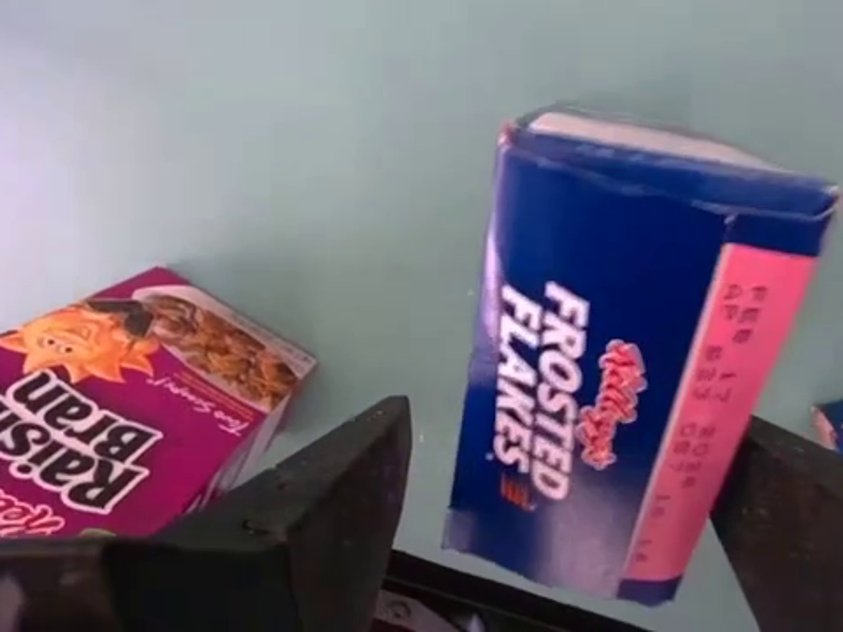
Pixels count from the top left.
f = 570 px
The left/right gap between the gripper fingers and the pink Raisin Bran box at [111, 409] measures 11.7 cm to the left.
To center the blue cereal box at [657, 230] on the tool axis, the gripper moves 1.0 cm to the right and 4.2 cm up.
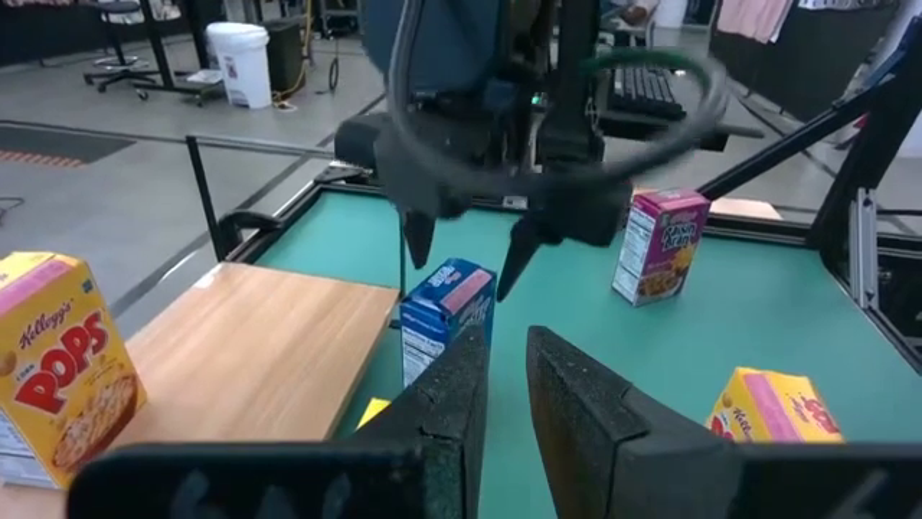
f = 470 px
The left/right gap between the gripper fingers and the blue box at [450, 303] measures 2.1 cm to the left.
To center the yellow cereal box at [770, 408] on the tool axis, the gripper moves 15.7 cm to the right and 10.6 cm down.
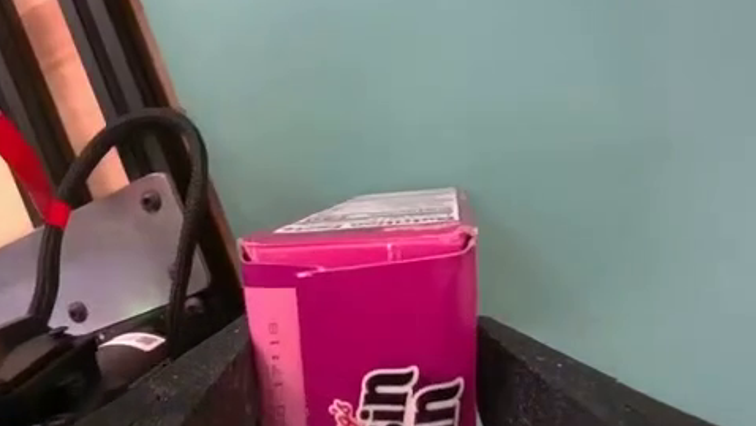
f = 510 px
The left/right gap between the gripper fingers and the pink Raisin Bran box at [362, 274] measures 0.3 cm to the left.
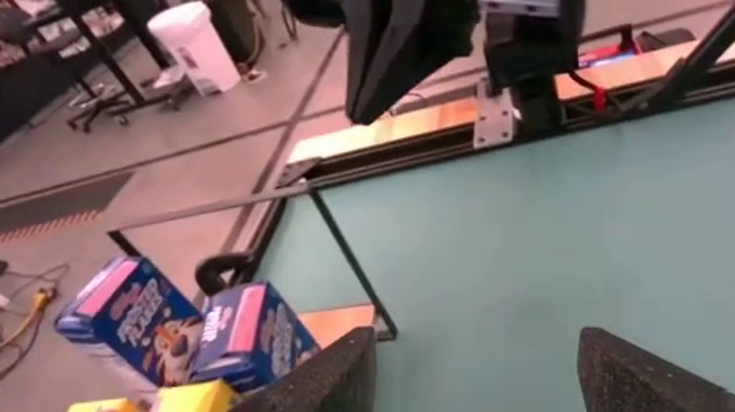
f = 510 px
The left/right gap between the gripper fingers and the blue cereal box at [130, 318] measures 24.4 cm to the left.
